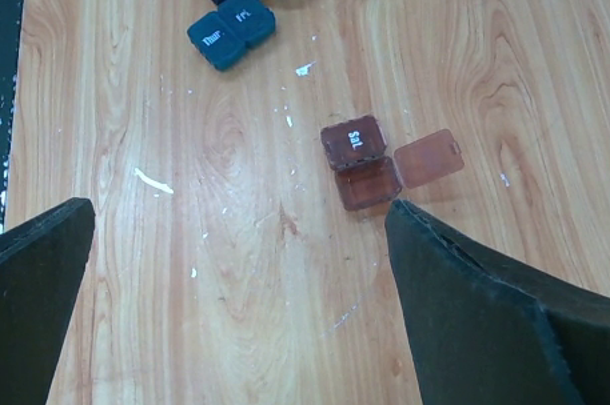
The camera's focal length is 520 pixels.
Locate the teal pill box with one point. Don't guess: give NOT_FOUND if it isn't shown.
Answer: (x=231, y=29)
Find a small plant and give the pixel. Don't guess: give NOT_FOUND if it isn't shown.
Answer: NOT_FOUND
